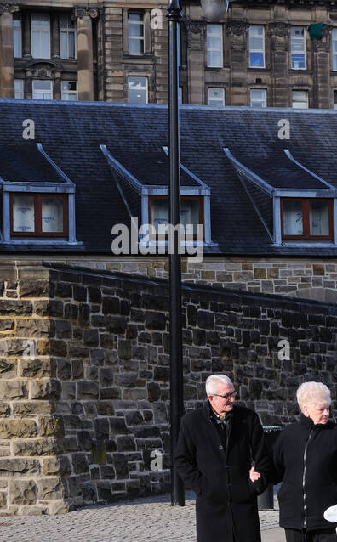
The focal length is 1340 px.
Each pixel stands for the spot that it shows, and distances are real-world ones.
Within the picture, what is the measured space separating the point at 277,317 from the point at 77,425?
6096mm

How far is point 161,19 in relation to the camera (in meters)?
67.7

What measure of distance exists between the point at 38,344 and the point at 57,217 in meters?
14.0

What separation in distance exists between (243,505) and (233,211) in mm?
22633

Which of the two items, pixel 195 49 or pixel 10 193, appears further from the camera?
pixel 195 49

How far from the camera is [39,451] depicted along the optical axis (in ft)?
54.0

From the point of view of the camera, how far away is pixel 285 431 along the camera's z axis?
9007 mm

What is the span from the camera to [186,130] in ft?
113

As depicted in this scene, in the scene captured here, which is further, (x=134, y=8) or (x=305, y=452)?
(x=134, y=8)

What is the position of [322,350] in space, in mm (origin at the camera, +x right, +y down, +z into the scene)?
(2682, 1390, 23450)

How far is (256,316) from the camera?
2188 centimetres

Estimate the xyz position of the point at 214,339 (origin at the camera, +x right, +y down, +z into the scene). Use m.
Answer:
(0.71, 1.07, 21.03)

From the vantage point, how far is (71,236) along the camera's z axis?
30.5m

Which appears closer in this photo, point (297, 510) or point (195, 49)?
point (297, 510)

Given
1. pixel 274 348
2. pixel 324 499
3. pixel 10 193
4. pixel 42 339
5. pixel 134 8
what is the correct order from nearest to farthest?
pixel 324 499 → pixel 42 339 → pixel 274 348 → pixel 10 193 → pixel 134 8

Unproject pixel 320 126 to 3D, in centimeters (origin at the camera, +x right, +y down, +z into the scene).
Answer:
(405, -387, 3587)

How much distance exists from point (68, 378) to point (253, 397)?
521 centimetres

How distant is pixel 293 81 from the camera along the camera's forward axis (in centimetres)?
7150

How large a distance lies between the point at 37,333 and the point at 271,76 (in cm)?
5609

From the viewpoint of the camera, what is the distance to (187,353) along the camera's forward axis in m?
20.5

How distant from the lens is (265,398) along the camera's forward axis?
71.9 feet

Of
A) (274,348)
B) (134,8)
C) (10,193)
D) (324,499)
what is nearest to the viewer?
(324,499)

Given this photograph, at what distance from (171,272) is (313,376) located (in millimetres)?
6505
